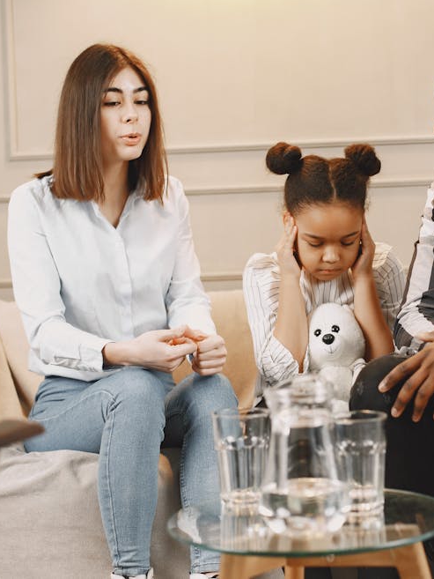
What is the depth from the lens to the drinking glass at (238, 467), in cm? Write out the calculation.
Opposite edges: (241, 410), (247, 513)
True size across the line of sight ~ 13.3 cm
Apparent size = sqrt((247 - 241)**2 + (513 - 410)**2) = 103 px
Focal length ~ 920 px
Distance from the camera = focal length * true size / apparent size = 920 * 13.3 / 103 = 118.8 cm
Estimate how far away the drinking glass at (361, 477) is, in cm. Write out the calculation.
Opposite edges: (359, 410), (359, 527)
True size across the line of sight ~ 14.6 cm
Apparent size = 527 - 410 = 117 px
Distance from the camera = focal length * true size / apparent size = 920 * 14.6 / 117 = 114.8 cm
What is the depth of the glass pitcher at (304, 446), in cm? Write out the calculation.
Opposite edges: (306, 375), (306, 537)
True size across the line of sight ~ 20.0 cm
Apparent size = 537 - 375 = 162 px
Distance from the camera = focal length * true size / apparent size = 920 * 20.0 / 162 = 113.6 cm
